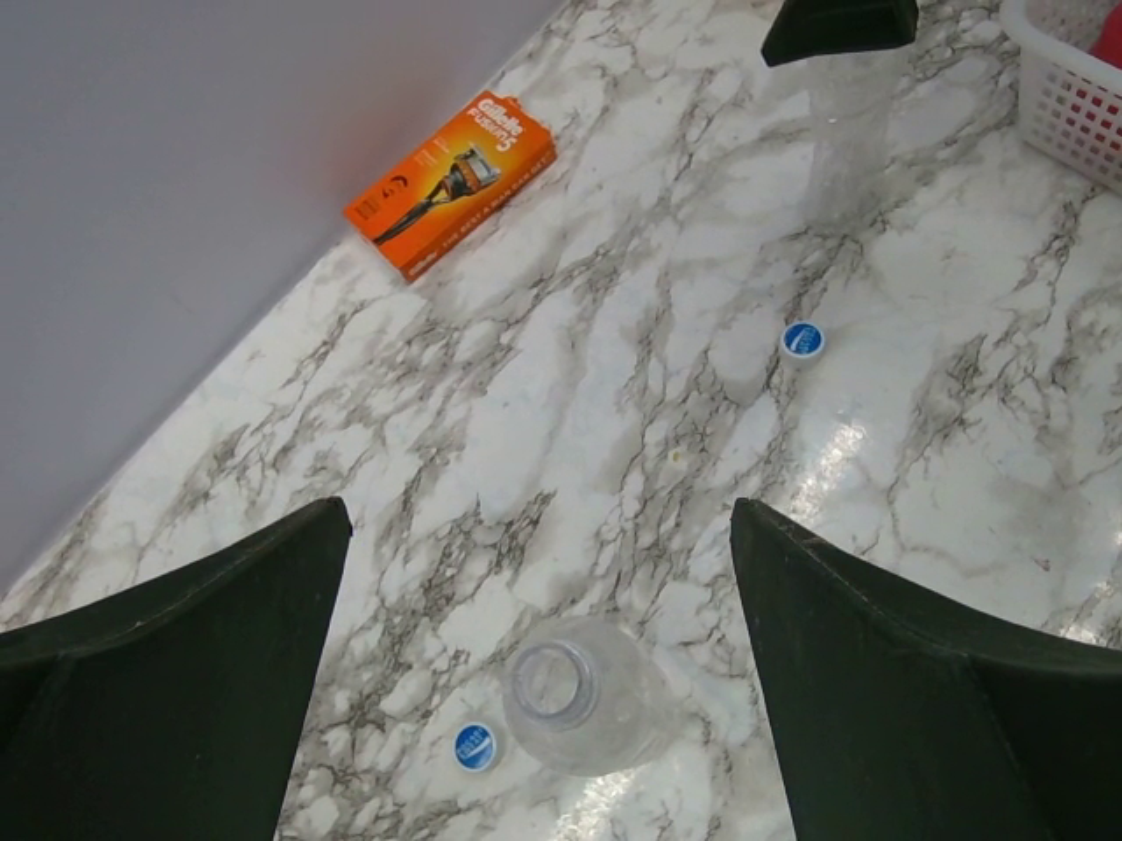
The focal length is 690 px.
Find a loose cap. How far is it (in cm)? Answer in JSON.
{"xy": [470, 747], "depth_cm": 41.8}
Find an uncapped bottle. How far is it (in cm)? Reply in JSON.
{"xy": [568, 699], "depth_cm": 23.5}
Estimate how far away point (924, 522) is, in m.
0.419
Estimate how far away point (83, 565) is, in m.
0.560
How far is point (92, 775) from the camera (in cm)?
7.1
